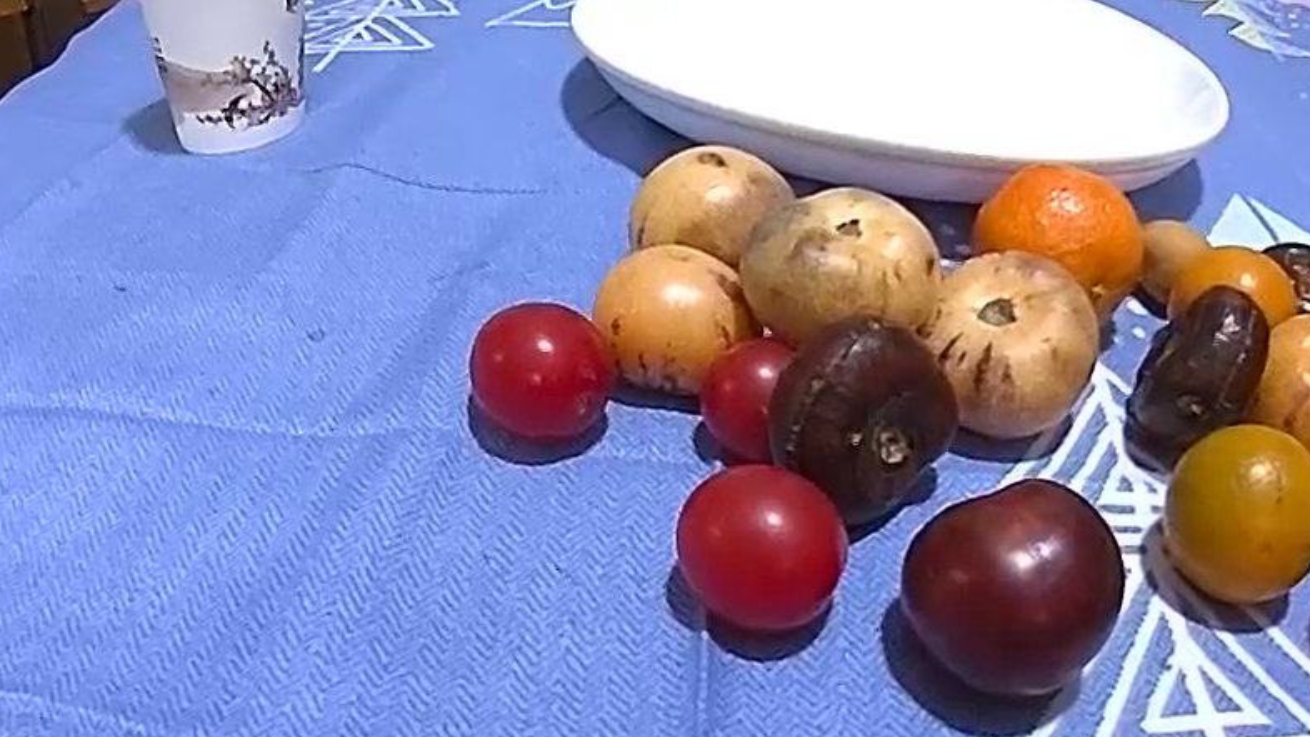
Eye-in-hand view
> To pick up the red tomato at pixel (755, 534), how wide is it across? Answer in a sentence.
From the image, the width of the red tomato at pixel (755, 534) is estimated at 3.0 centimetres.
> For the tan round fruit at pixel (839, 255) and the white plate, whose distance to the camera is larger? Answer in a sentence.
Given the tan round fruit at pixel (839, 255) and the white plate, the farther one from the lens is the white plate.
